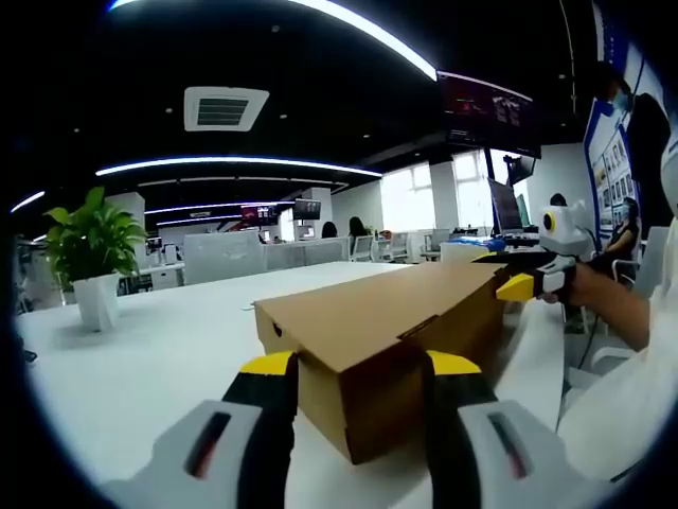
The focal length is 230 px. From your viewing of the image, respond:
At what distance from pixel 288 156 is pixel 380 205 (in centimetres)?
279.5

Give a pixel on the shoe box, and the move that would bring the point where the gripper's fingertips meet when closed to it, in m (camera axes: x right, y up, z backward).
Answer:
[387, 334], offset (0.021, 0.008, 0.006)

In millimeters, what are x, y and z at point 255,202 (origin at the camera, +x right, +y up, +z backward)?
(-2749, 1543, -5648)

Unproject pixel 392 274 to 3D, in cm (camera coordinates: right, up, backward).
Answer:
(4.8, -2.1, -27.8)

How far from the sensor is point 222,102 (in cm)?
164.2

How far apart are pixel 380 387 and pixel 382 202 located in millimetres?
6087

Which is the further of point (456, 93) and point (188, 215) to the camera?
point (188, 215)

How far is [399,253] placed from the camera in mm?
4680

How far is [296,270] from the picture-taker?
3.631ft

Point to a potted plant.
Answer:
[93, 255]

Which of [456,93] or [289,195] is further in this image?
[289,195]

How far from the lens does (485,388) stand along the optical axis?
6.7 cm

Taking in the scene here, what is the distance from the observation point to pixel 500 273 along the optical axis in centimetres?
23.3

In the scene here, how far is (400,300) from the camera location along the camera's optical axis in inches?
6.85

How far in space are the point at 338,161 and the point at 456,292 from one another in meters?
5.199

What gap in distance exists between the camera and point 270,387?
73mm

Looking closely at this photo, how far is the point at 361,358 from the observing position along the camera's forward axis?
9.5 cm

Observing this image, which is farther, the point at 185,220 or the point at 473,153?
the point at 185,220

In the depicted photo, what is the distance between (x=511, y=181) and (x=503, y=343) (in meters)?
1.751

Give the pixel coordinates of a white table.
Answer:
[158, 339]
